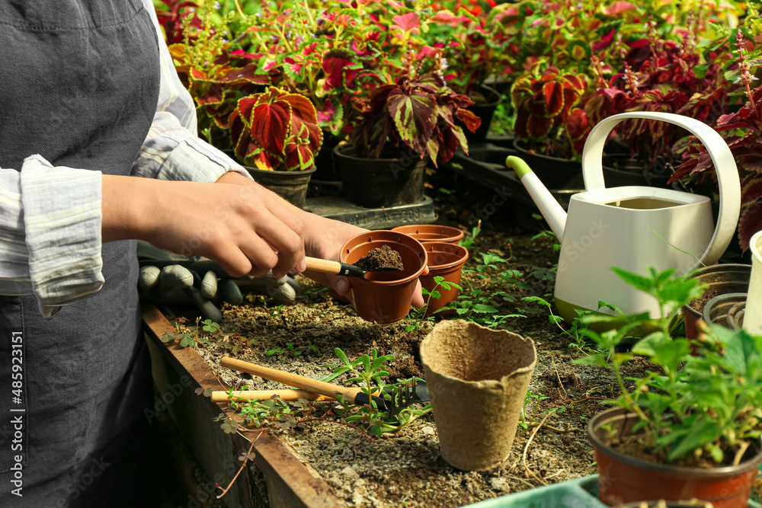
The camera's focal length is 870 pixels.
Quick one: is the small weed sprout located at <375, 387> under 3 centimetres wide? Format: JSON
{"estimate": false}
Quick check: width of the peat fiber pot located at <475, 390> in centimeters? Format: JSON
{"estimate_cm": 7.0}
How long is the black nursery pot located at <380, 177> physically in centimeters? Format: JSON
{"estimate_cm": 10.9}
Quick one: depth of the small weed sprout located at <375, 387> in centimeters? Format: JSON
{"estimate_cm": 72.3}
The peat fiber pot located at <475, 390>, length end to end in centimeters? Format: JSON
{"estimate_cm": 10.7}
